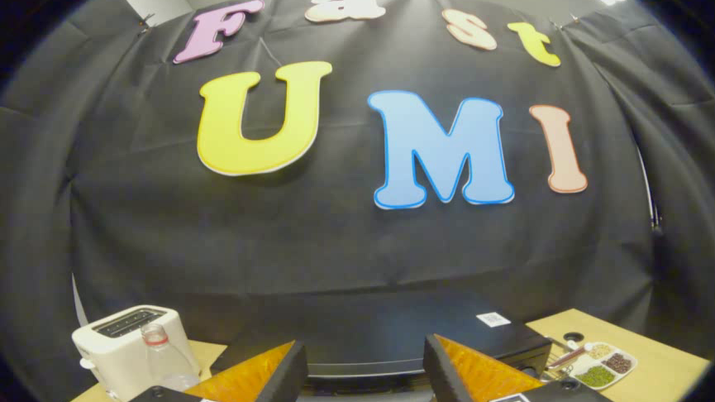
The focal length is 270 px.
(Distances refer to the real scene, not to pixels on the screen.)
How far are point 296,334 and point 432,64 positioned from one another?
2.445 ft

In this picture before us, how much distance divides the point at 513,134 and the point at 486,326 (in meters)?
0.578

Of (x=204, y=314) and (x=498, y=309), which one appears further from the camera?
(x=204, y=314)

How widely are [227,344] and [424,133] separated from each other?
73.3 cm

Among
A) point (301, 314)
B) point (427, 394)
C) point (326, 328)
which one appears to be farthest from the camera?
point (301, 314)

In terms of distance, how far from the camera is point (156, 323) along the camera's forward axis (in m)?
0.299

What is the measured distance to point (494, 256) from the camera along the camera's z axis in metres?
0.545

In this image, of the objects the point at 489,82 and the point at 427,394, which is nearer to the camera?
the point at 427,394

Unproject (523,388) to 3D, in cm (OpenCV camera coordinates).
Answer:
(6.8, 8.3, 6.4)

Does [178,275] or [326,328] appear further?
[178,275]

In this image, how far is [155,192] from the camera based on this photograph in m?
0.495

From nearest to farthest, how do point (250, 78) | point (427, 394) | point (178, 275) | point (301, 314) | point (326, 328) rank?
1. point (427, 394)
2. point (326, 328)
3. point (301, 314)
4. point (178, 275)
5. point (250, 78)

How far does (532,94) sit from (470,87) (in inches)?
9.54

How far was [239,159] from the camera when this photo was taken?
526 millimetres

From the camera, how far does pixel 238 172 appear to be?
20.42 inches

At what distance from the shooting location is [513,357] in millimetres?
167

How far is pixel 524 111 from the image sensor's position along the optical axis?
616 mm

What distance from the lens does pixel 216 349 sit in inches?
18.20

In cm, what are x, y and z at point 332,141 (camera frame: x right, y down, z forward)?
(-5.3, -14.7, 55.4)

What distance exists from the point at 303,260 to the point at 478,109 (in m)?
0.592

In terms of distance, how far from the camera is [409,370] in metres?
0.172

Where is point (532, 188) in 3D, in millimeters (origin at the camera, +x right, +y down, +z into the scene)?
(453, -49, 578)

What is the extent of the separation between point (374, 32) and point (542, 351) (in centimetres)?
86.2
